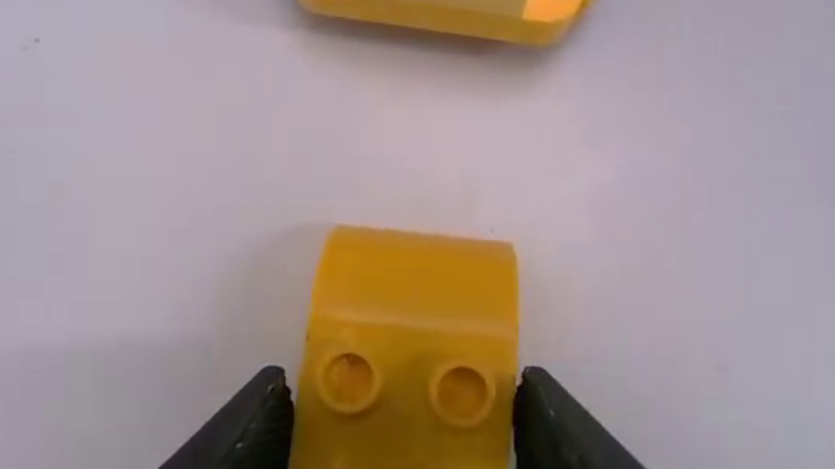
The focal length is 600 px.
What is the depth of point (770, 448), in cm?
10.2
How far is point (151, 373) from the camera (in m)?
0.108
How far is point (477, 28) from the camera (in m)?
0.103
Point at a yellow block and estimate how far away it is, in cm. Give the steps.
Position in the image: (400, 460)
Opposite edges: (299, 384), (510, 404)
Size in pixels = √((510 − 299)² + (404 − 384)²) = 212 px
Real size ≈ 3.1 cm
Distance = focal length × real size / size in pixels = 600 × 3.1 / 212 = 8.8 cm
